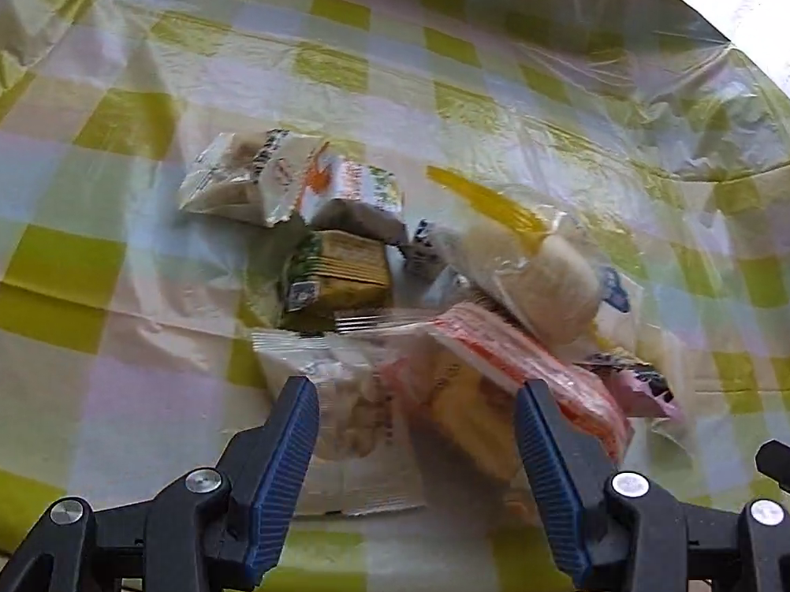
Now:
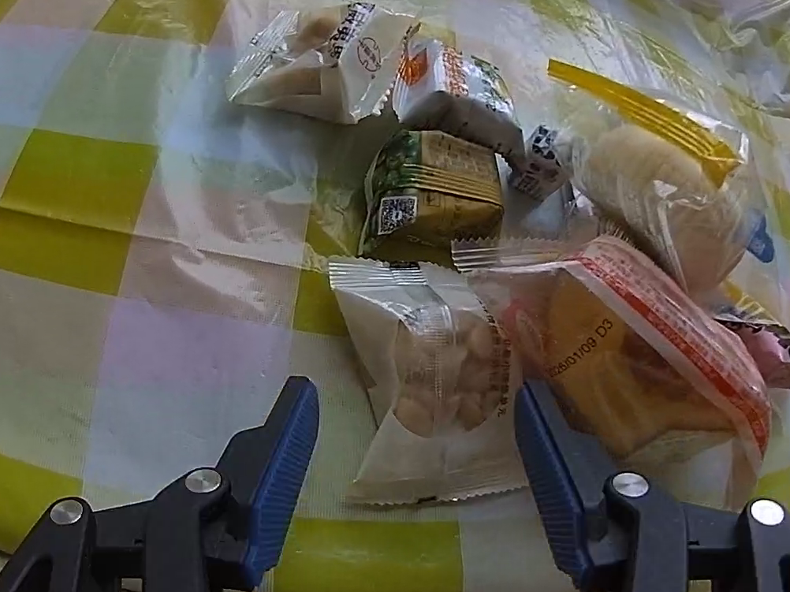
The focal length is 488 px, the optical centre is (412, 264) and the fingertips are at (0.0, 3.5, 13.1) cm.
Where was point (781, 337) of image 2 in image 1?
[642, 373]
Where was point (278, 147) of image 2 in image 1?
[217, 245]
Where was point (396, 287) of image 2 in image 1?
[303, 350]
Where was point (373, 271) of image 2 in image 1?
[286, 339]
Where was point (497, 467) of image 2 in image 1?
[390, 489]
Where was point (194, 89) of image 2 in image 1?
[152, 198]
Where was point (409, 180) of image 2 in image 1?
[312, 269]
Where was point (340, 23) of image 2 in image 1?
[262, 146]
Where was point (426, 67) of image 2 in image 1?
[330, 179]
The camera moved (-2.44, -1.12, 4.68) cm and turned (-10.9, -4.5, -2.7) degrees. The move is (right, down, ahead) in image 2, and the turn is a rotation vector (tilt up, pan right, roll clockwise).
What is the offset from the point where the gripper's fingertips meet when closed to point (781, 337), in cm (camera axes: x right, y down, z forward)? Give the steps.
In image 1: (642, 373)
Lens distortion: too large to triangulate
Depth by eye ≈ 14.0 cm
Right of the camera ≈ 13.6 cm
Down from the camera ≈ 2.7 cm
Offset = (right, down, depth) − fingertips = (13.6, 2.7, 14.0) − (0.0, 3.5, 13.1) = (13.6, -0.8, 0.9) cm
Between the fingers? no
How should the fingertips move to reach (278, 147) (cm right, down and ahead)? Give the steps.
In image 1: (217, 245)
Lens distortion: too large to triangulate
Depth by eye ≈ 16.8 cm
Right of the camera ≈ -4.9 cm
Down from the camera ≈ -4.2 cm
Offset = (right, down, depth) − fingertips = (-4.9, -4.2, 16.8) − (0.0, 3.5, 13.1) = (-4.9, -7.7, 3.7) cm
Between the fingers? no
